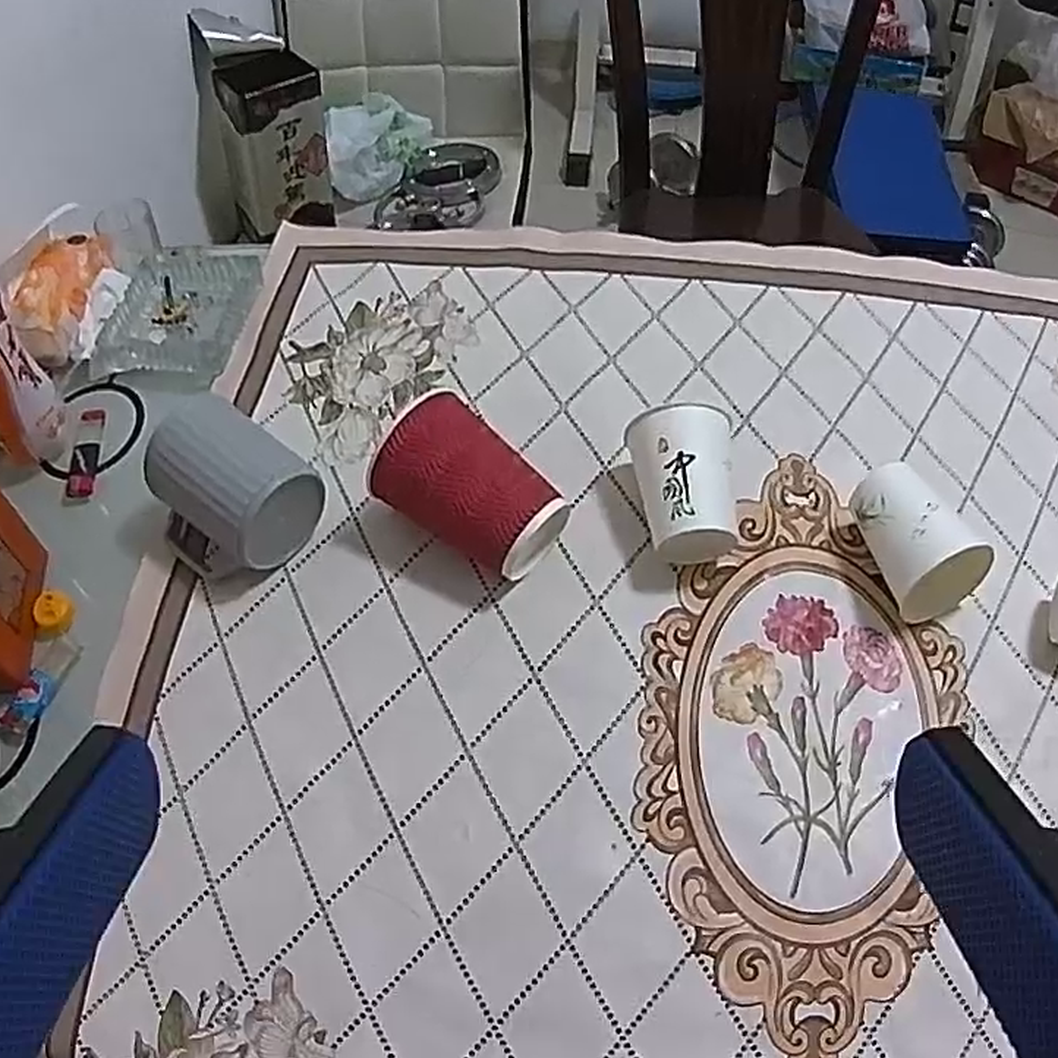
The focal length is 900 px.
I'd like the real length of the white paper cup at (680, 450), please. 10.1 cm.
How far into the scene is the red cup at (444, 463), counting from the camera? 54.7 cm.
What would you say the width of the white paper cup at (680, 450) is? 6.0 cm.
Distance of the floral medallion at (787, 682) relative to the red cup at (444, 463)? 25.1 cm.
